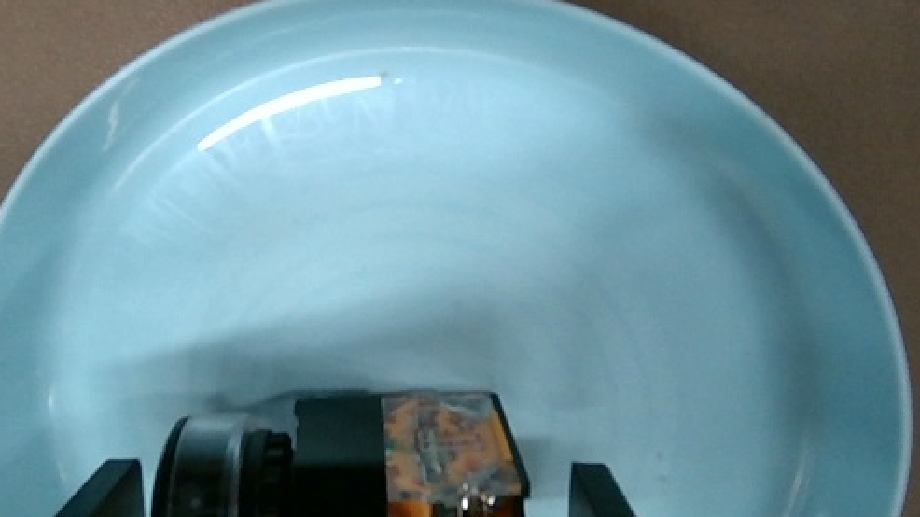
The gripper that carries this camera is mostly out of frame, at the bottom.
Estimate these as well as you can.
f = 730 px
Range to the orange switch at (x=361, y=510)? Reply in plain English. Roughly 0.127 m.
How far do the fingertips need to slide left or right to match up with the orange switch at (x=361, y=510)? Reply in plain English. Roughly 0.003 m right for the orange switch at (x=361, y=510).
